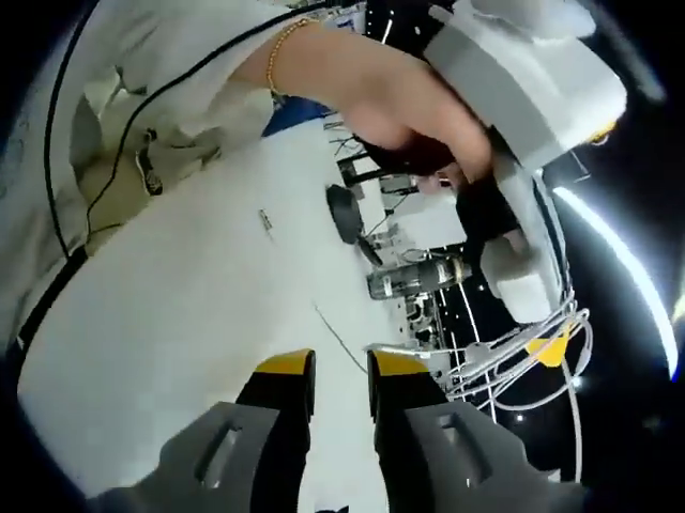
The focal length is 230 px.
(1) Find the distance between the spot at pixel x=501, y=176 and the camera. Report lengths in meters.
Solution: Estimated at 0.061 m.
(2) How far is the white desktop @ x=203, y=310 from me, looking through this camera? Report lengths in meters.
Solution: The camera is 0.089 m from the white desktop @ x=203, y=310.
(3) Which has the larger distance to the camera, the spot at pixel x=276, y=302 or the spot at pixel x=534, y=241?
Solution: The spot at pixel x=276, y=302 lies farther out.
